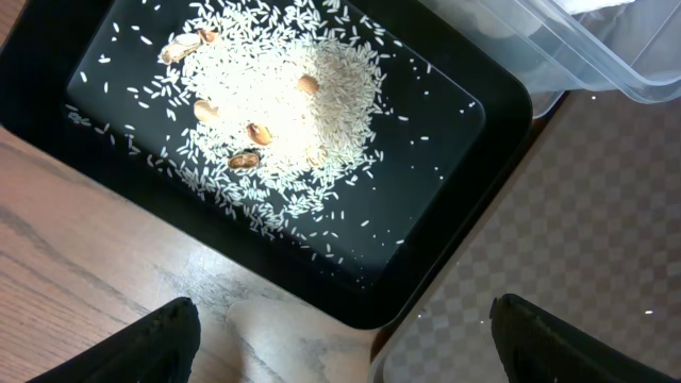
TCP lateral offset to the black tray at column 55, row 30: 16 cm to the left
the black tray at column 55, row 30 vertical alignment error from the tool axis, hand camera: 7 cm up
approach-axis distance from the jaw tips to the black tray at column 55, row 30: 14 cm
